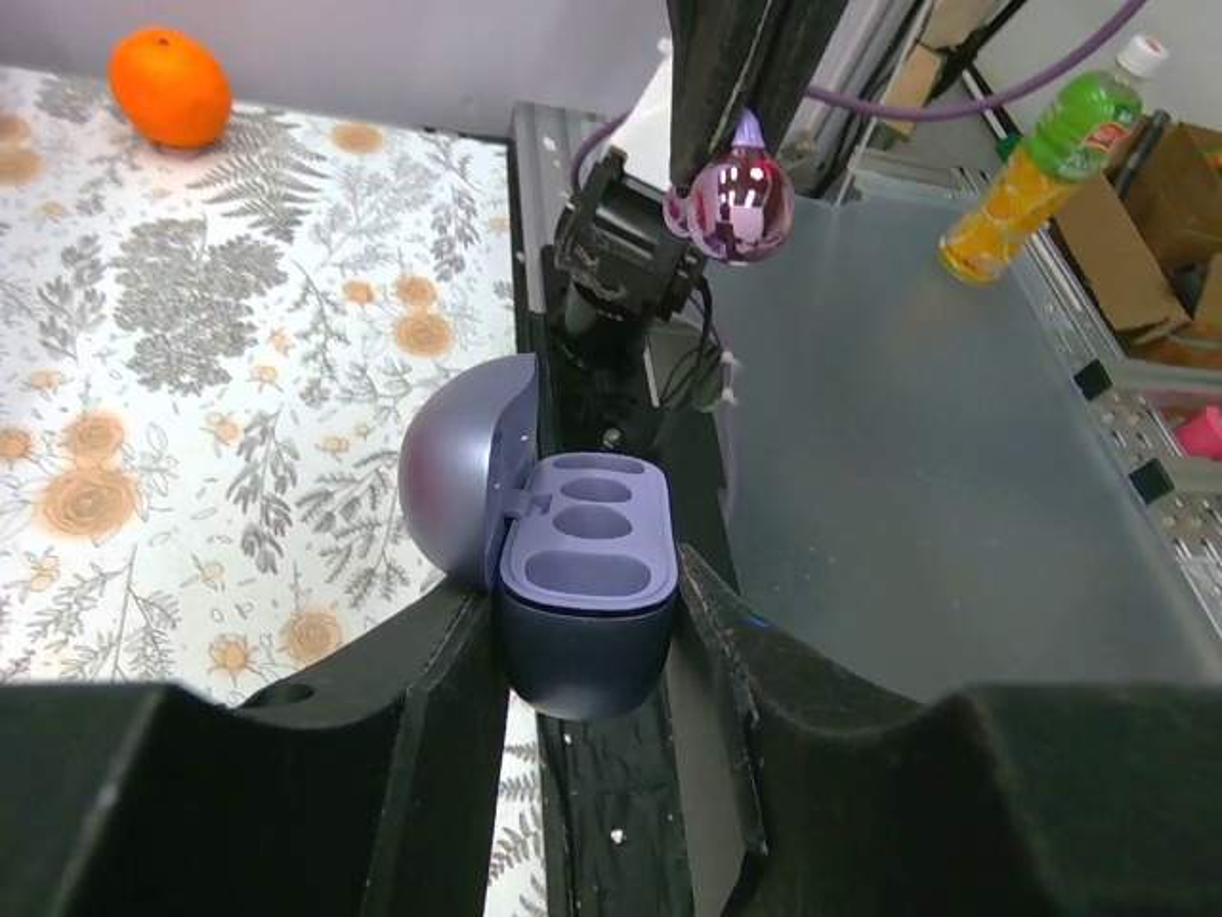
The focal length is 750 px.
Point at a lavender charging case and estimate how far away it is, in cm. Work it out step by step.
Position in the image: (566, 535)
Edge pixels: (452, 381), (656, 681)
Span in pixels = sqrt((656 - 452)**2 + (681 - 381)**2) = 363 px
Physical span ~ 5.5 cm
Depth = focal length * physical span / span in pixels = 750 * 5.5 / 363 = 11.4 cm
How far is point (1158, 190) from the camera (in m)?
1.826
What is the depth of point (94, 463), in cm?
40.4
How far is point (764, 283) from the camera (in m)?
0.638
